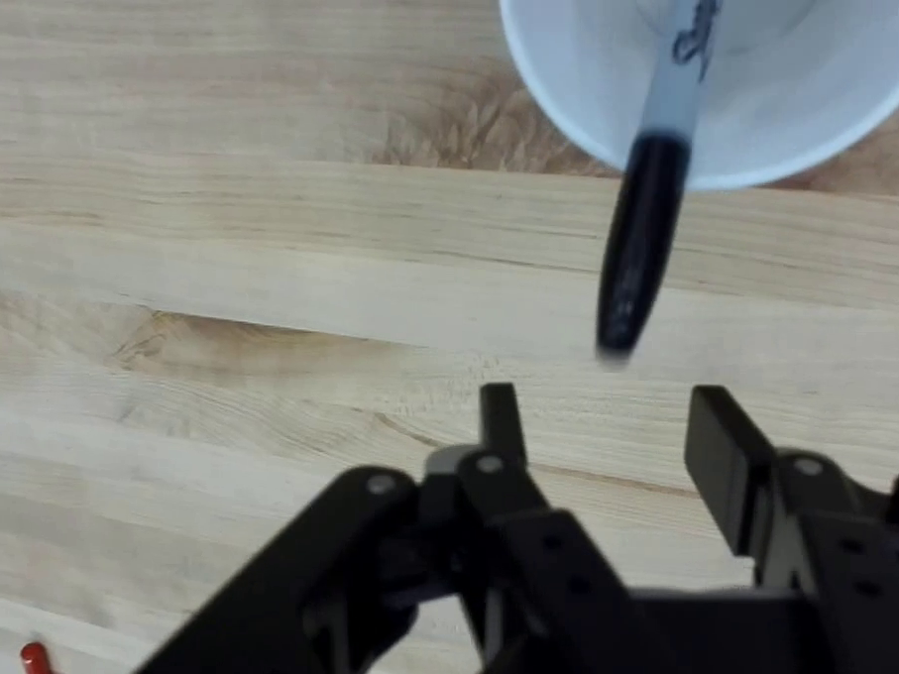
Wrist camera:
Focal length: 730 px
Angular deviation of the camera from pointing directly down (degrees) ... 35
